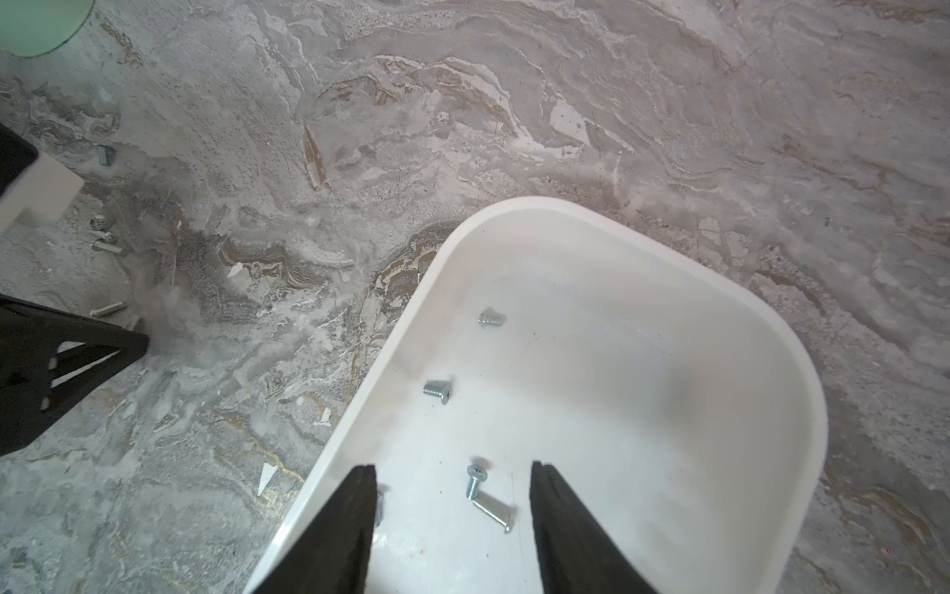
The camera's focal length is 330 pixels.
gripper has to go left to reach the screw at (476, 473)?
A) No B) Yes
A

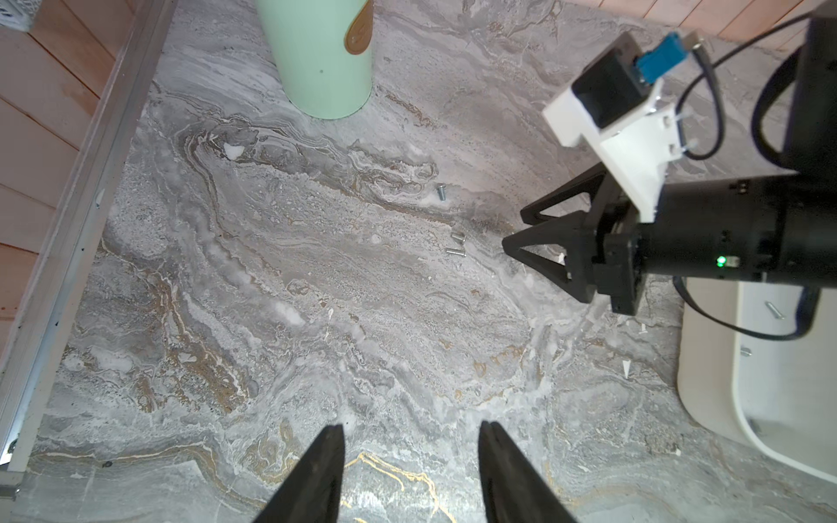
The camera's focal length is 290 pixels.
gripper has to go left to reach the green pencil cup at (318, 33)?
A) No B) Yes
B

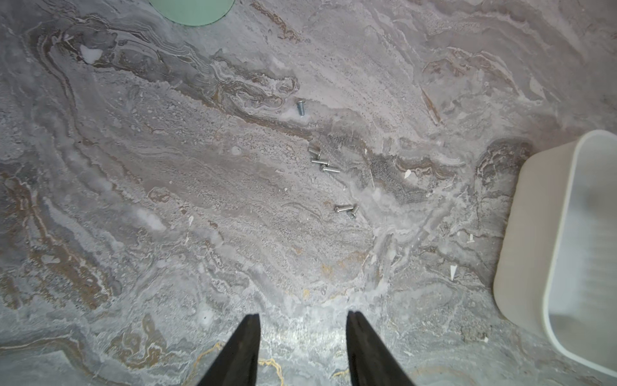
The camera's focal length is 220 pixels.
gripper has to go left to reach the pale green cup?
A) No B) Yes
B

